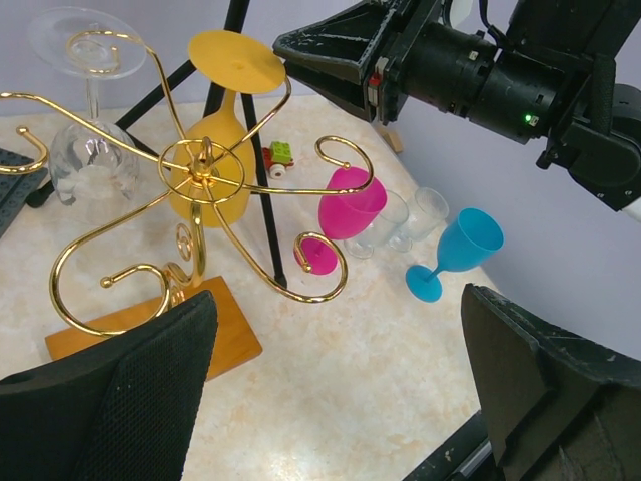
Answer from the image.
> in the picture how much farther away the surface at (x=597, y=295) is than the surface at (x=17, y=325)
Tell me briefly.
The gap is 26.3 cm.
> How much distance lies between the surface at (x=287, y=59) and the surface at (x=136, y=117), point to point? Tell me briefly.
Best guess: 25.7 cm.
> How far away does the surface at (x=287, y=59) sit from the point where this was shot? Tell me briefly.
33.9 cm or so.
